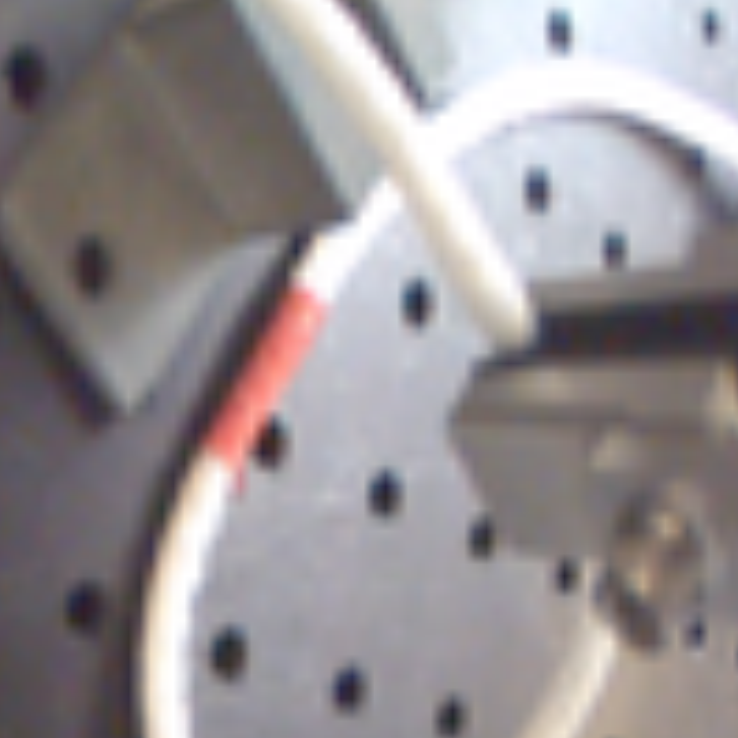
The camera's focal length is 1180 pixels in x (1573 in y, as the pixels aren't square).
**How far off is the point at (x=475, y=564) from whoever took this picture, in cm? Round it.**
20 cm

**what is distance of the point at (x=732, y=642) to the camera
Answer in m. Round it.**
0.26 m

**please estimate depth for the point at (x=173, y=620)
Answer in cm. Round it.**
16 cm

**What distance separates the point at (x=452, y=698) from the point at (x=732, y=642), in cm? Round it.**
9 cm

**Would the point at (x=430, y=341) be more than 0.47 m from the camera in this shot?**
nope

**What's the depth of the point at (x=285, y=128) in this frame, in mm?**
148 mm

